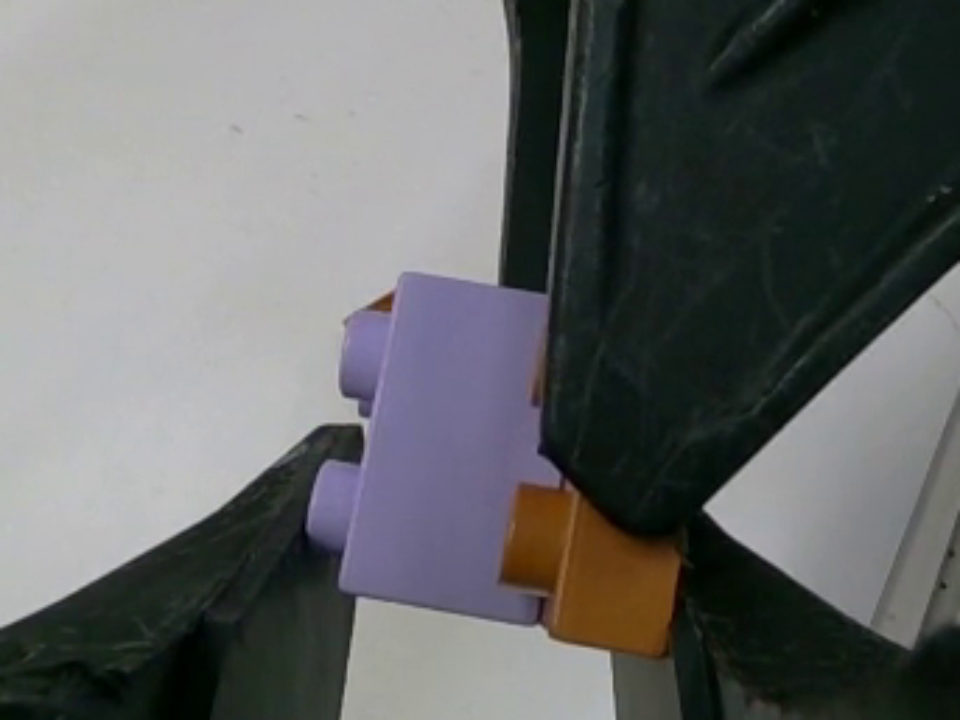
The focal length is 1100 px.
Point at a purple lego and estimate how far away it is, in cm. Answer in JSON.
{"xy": [443, 374], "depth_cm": 10.5}
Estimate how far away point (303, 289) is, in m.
0.521
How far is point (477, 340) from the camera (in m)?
0.106
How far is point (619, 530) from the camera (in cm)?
9.4
